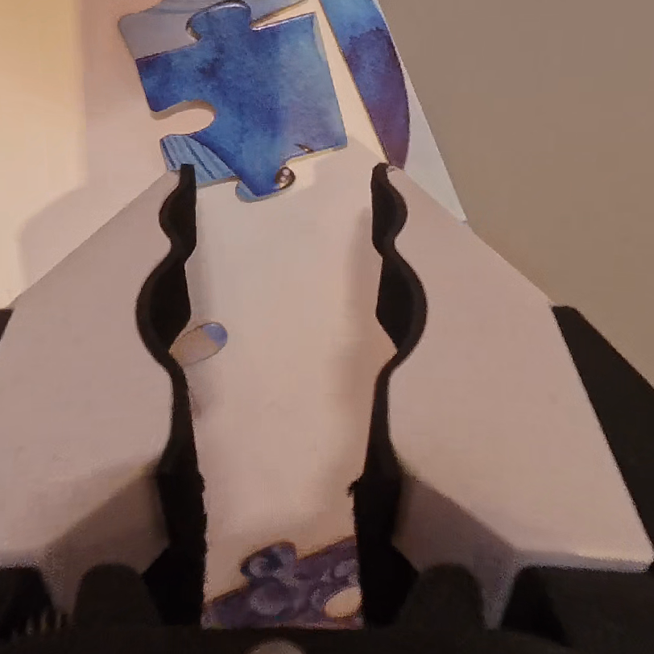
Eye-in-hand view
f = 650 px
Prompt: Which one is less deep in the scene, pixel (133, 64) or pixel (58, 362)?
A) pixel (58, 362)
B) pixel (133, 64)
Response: A)

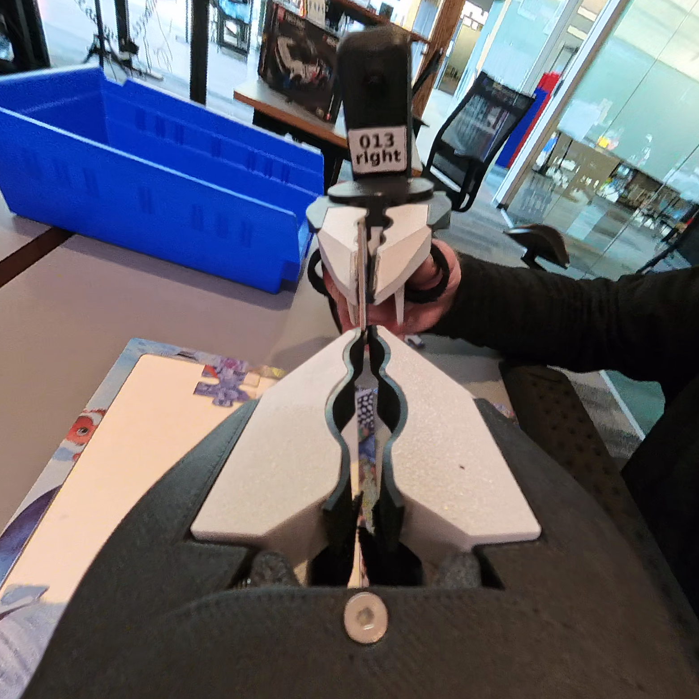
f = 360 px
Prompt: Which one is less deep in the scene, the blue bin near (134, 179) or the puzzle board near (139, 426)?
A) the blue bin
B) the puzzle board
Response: B)

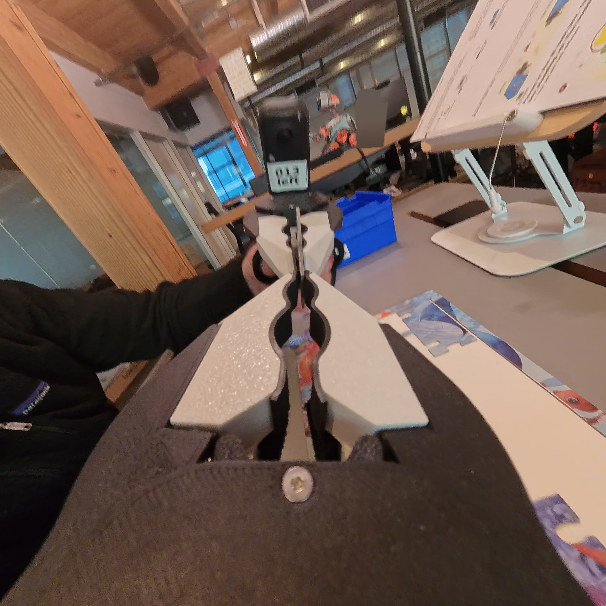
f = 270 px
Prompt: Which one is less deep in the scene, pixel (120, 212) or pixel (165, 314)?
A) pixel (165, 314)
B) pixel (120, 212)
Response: A)

